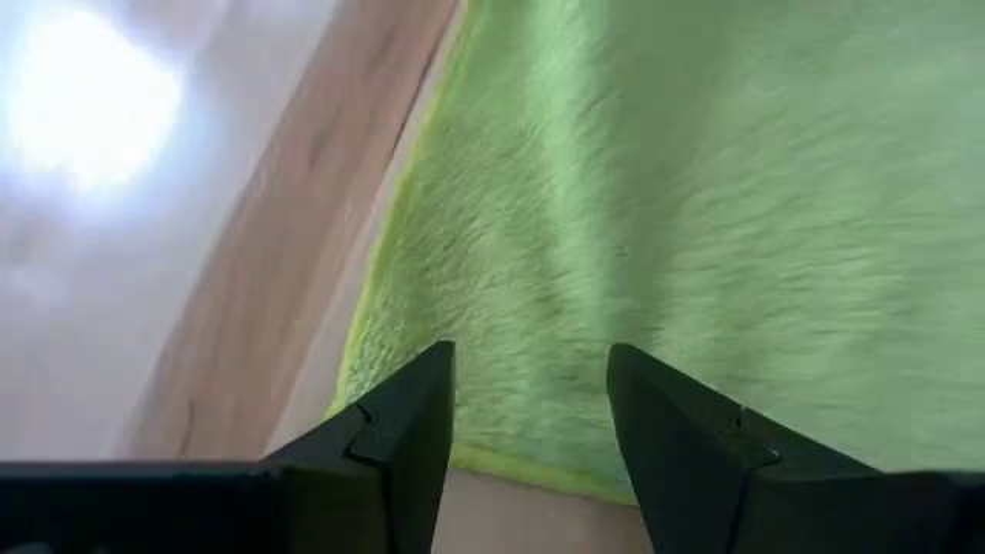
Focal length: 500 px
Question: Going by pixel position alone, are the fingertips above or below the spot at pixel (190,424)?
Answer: above

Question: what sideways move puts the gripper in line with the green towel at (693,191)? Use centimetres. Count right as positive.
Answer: +4.2

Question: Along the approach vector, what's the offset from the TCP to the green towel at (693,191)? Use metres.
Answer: 0.035

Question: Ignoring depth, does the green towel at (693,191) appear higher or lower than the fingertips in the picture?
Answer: higher

